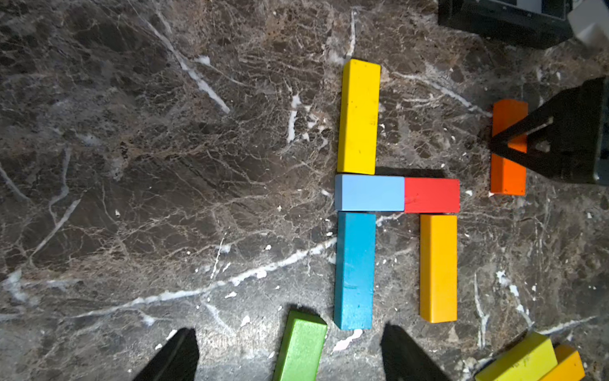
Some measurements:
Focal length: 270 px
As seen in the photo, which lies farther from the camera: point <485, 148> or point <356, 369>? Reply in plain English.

That would be point <485, 148>.

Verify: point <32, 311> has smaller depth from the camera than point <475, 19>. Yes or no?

Yes.

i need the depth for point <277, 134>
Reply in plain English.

The depth is 224 millimetres.

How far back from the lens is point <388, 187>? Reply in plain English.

That's 239 millimetres.

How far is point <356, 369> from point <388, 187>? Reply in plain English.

Roughly 153 millimetres.

